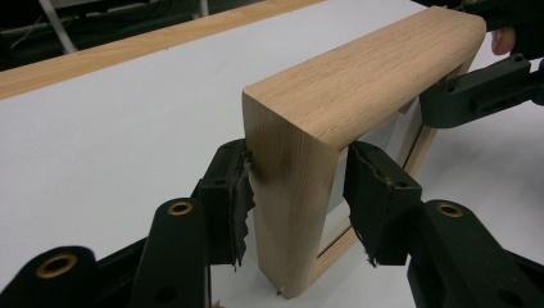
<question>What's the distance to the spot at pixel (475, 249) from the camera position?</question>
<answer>2.1 inches</answer>
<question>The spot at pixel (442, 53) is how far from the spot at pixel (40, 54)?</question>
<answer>73.3 inches</answer>
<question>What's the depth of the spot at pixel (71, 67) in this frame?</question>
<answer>13.2 inches</answer>
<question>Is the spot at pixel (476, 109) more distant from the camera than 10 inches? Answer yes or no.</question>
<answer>no</answer>
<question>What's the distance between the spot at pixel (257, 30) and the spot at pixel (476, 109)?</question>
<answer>12.6 inches</answer>
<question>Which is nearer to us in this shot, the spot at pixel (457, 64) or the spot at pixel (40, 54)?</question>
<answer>the spot at pixel (457, 64)</answer>
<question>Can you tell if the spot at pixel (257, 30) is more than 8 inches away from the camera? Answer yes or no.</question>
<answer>yes</answer>
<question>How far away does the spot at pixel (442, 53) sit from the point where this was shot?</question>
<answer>4.2 inches</answer>
